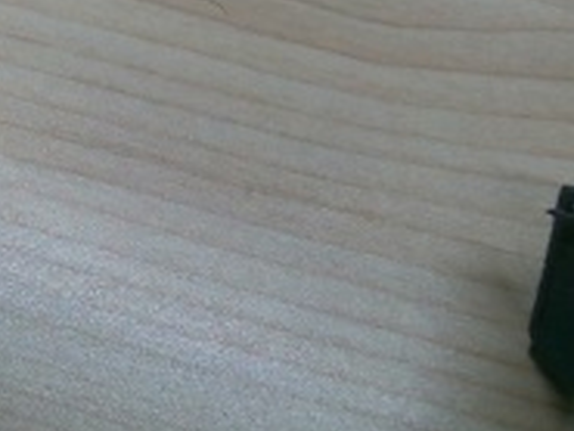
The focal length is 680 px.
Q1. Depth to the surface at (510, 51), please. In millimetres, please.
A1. 125

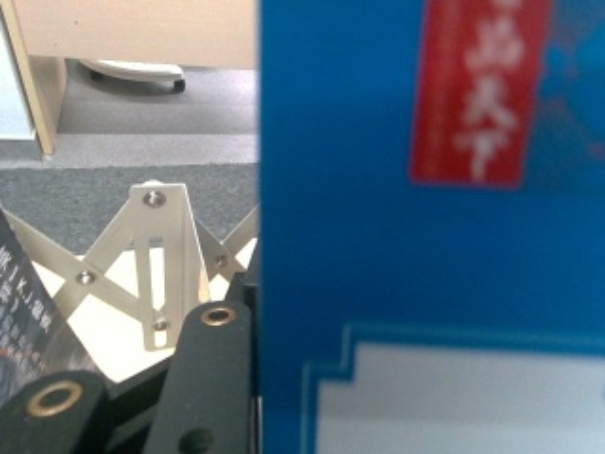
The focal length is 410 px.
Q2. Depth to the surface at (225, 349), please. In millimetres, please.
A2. 72

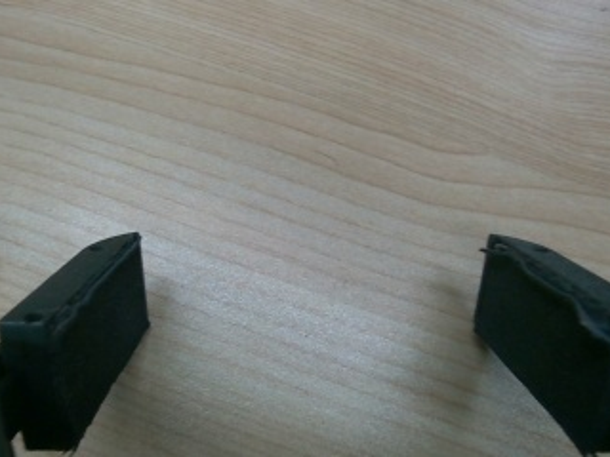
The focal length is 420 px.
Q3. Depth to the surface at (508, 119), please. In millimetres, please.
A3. 132

